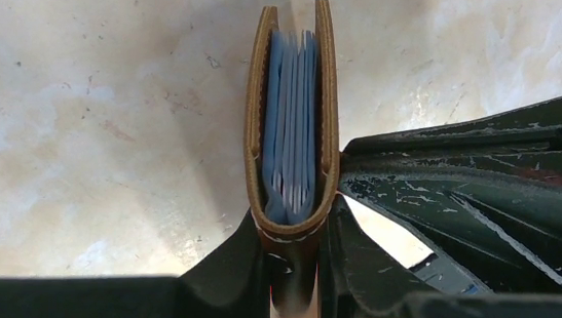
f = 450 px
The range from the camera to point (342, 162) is 14.3 cm.
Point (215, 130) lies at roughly 16.4 cm from the camera.
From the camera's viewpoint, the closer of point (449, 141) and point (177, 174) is point (449, 141).
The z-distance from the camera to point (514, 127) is 12.0 cm.
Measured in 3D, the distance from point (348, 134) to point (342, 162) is 5.7 cm.
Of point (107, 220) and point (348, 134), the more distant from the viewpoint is point (348, 134).
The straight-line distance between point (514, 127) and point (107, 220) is 13.7 cm.
